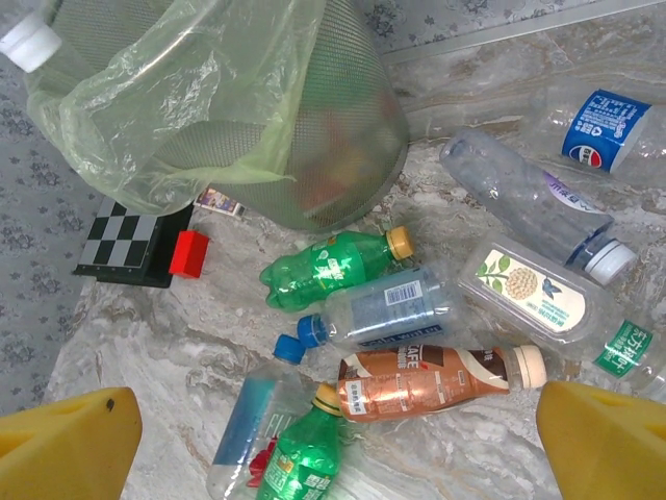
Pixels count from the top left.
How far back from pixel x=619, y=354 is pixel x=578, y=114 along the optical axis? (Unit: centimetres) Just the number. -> 6
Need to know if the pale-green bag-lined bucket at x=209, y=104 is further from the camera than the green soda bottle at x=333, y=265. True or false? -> False
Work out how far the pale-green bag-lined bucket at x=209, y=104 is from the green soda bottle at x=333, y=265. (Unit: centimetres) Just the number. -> 19
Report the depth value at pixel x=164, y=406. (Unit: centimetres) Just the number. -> 51
